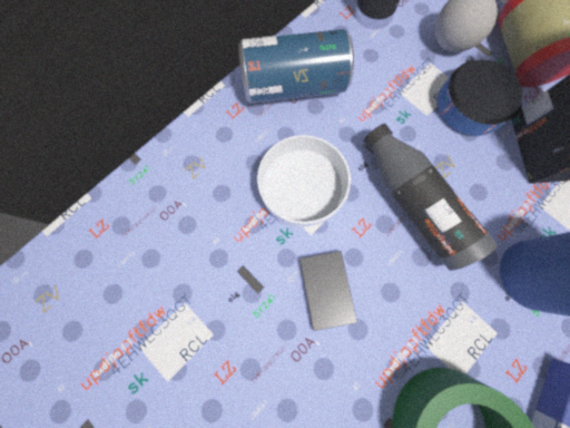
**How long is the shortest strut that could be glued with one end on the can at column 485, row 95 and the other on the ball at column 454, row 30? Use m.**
0.021

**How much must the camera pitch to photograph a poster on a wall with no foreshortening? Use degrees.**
77

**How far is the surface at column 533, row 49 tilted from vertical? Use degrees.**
23

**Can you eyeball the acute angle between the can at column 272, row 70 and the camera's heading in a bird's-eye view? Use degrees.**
82

